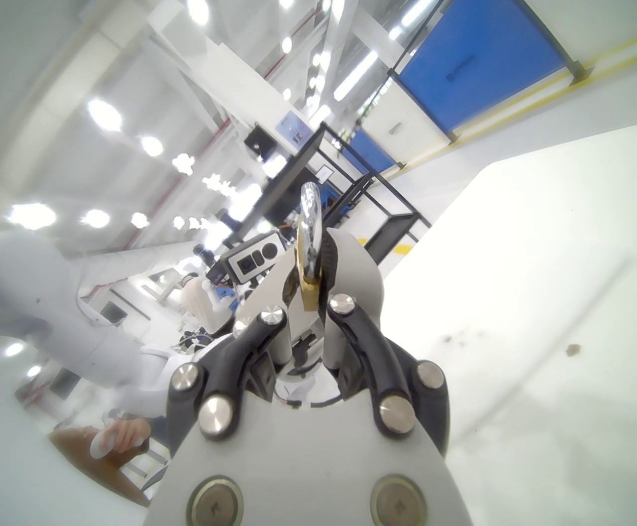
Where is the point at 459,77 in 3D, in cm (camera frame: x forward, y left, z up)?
(218.1, -136.9, 168.2)

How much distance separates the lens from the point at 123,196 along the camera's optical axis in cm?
397.1

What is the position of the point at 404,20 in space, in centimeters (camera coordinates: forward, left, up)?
(415.1, -164.6, 431.5)

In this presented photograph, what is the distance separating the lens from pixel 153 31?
2230mm

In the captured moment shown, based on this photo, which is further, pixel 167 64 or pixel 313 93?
pixel 313 93

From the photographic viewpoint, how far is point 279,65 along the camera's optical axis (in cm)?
440.4

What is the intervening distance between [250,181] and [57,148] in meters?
3.472

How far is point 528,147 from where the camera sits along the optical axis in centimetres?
155.3

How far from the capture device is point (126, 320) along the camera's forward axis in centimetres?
462.1

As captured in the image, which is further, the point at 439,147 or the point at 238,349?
the point at 439,147

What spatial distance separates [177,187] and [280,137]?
3049mm

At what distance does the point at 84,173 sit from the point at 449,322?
175.16 inches

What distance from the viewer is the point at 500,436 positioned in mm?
213

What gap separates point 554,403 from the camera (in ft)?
0.642

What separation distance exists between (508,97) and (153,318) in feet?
20.935

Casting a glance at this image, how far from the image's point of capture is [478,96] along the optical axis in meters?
2.227

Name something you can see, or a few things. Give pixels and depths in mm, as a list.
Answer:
- brass lock [308,293]: 113 mm

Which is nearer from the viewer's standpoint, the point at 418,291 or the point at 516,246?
the point at 516,246
